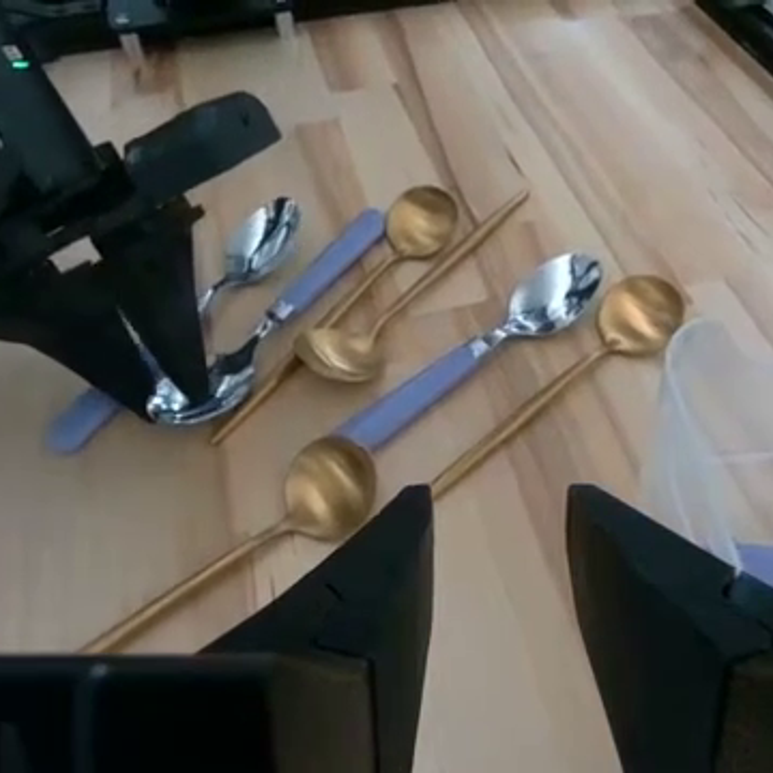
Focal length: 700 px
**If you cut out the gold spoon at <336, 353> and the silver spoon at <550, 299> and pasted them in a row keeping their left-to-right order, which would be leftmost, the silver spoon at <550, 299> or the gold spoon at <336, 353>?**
the gold spoon

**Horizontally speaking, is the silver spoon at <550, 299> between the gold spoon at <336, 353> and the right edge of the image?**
yes

